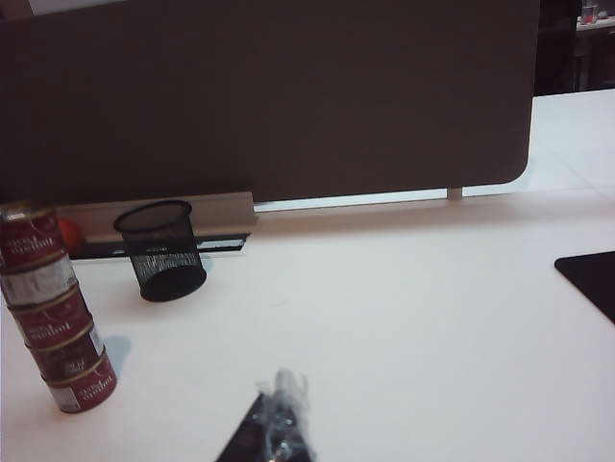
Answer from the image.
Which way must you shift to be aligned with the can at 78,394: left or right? Left.
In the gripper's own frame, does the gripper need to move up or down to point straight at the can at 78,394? Down.
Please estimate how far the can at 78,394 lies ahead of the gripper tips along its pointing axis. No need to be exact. Roughly 186 mm.
